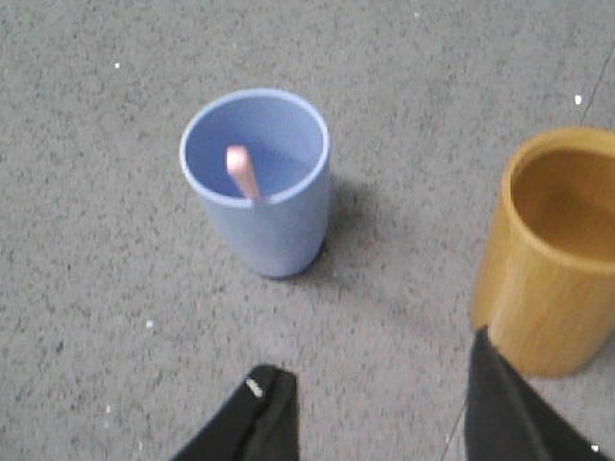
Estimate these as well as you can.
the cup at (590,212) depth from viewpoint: 14.6 inches
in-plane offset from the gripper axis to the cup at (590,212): right 4.5 inches, down 2.2 inches
